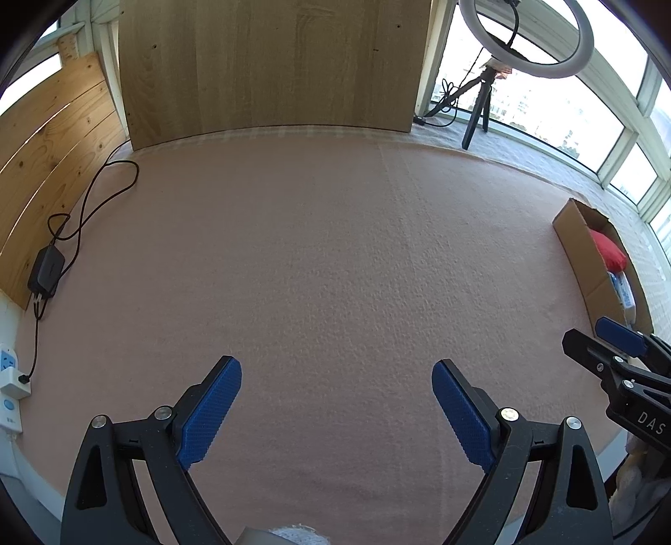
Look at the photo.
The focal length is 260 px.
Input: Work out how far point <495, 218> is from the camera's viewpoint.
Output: 0.296 m from the camera.
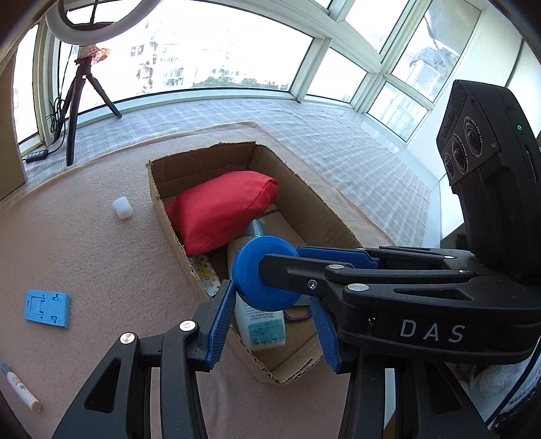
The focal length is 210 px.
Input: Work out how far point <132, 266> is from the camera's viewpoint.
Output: 0.184 m from the camera.
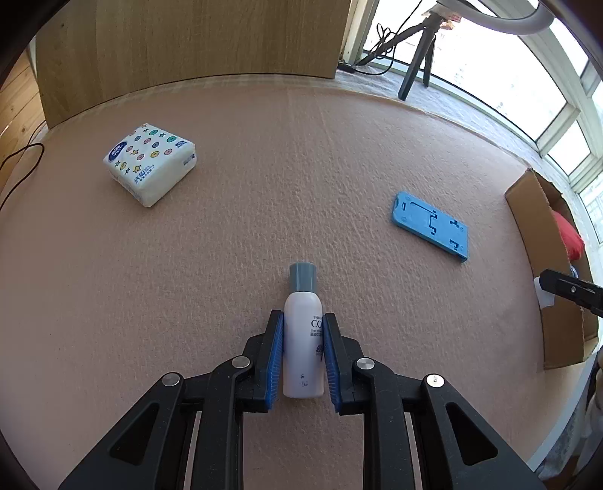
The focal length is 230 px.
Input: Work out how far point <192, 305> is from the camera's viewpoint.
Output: 0.120 m from the camera.
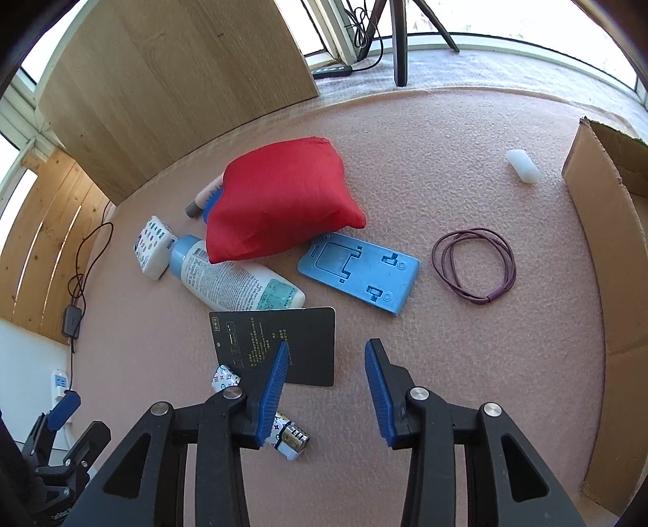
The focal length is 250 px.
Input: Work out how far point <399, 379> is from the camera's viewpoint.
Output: 0.085 m from the camera.
